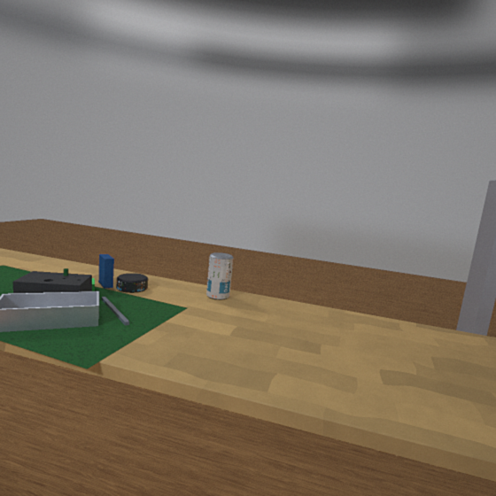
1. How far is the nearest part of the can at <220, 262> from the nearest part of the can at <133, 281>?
16.8 centimeters
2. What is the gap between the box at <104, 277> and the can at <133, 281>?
0.8 centimeters
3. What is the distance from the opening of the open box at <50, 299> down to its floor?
4.2 centimeters
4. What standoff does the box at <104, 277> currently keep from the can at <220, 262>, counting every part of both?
26.1 centimeters
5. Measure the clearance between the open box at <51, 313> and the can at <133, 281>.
13.7 centimeters
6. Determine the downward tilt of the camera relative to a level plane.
10°
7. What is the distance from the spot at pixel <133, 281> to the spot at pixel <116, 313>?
16.9 centimeters
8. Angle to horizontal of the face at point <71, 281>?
1°
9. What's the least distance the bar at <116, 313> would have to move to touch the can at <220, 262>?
25.4 centimeters
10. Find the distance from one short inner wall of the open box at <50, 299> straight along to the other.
17.9 centimeters
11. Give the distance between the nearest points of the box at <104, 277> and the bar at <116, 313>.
8.9 centimeters
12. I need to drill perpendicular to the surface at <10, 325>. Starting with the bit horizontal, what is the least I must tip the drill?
0°
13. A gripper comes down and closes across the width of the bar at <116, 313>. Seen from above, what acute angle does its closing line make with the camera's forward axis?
52°
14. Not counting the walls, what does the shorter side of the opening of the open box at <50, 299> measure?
8.6 centimeters
